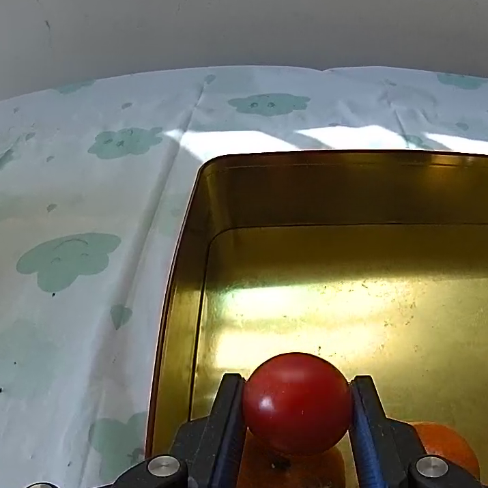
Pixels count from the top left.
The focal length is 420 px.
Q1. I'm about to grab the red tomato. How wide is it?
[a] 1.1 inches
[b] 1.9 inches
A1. a

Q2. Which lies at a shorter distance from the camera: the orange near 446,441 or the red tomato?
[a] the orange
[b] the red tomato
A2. b

